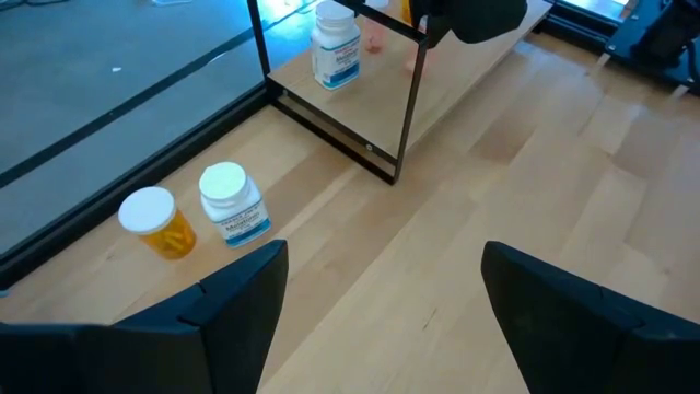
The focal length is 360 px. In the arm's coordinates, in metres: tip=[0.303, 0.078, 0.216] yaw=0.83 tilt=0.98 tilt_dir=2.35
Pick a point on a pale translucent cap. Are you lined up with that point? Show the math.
Pale translucent cap: pixel (147, 209)
Spot straight below the gripper: (347, 382)
Gap right in the picture ≈ -0.174 m
Gap up in the picture ≈ 0.121 m
Picture right, in the arm's axes = (cos(yaw), sin(yaw)) = (cos(0.83), sin(0.83)) = (0.675, 0.738)
Picture up, in the arm's axes = (-sin(yaw), cos(yaw)) = (-0.738, 0.675)
Move = gap right × picture right + gap up × picture up = -0.174 × (0.675, 0.738) + 0.121 × (-0.738, 0.675) = (-0.207, -0.047) m
Target = tip + move = (0.303, 0.078) + (-0.207, -0.047) = (0.096, 0.031) m
Length of the move = √((-0.207)² + (-0.047)²) = 0.212 m
Lined up (within 0.02 m)? 0.212 ≥ 0.02, so no
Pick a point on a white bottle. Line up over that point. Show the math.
White bottle: pixel (232, 198)
Spot straight below the gripper: (347, 382)
Gap right in the picture ≈ -0.101 m
Gap up in the picture ≈ 0.125 m
Picture right, in the arm's axes = (cos(yaw), sin(yaw)) = (cos(0.83), sin(0.83)) = (0.675, 0.738)
Picture up, in the arm's axes = (-sin(yaw), cos(yaw)) = (-0.738, 0.675)
Move = gap right × picture right + gap up × picture up = -0.101 × (0.675, 0.738) + 0.125 × (-0.738, 0.675) = (-0.160, 0.010) m
Target = tip + move = (0.303, 0.078) + (-0.160, 0.010) = (0.143, 0.088) m
Length of the move = √((-0.160)² + 0.010²) = 0.160 m
Lined up before moving (within 0.02 m)? 0.160 ≥ 0.02, so no
